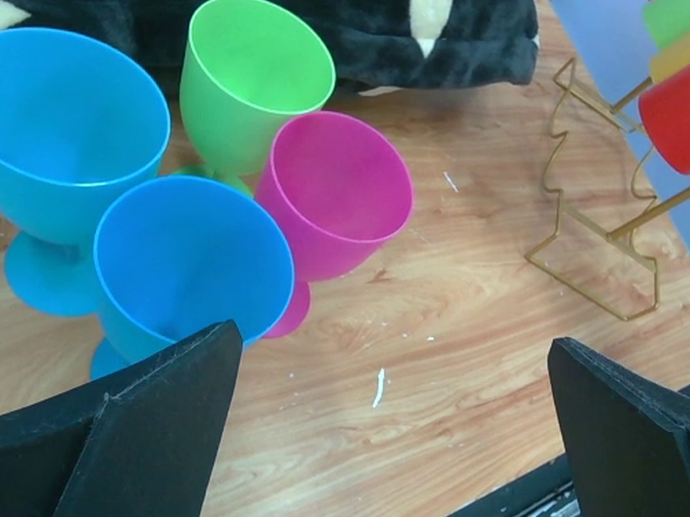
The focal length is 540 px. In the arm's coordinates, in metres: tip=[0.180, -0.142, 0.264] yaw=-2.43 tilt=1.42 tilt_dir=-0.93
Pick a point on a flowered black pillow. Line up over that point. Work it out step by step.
Flowered black pillow: at (409, 15)
Where the gripper would land: (213, 479)
Error right in the image ≈ 0.052 m
Error up in the image ≈ 0.314 m
Image right, in the arm's axes = (cos(yaw), sin(yaw)) = (cos(-2.43), sin(-2.43)) = (-0.757, -0.653)
Image up, in the arm's axes = (-sin(yaw), cos(yaw)) = (0.653, -0.757)
Move = error right × image right + error up × image up = 0.052 × (-0.757, -0.653) + 0.314 × (0.653, -0.757) = (0.166, -0.272) m
New position = tip + move = (0.180, -0.142) + (0.166, -0.272) = (0.346, -0.414) m
Distance to move = √(0.166² + (-0.272)²) = 0.319 m
Already lined up (within 0.02 m)? 0.319 ≥ 0.02, so no
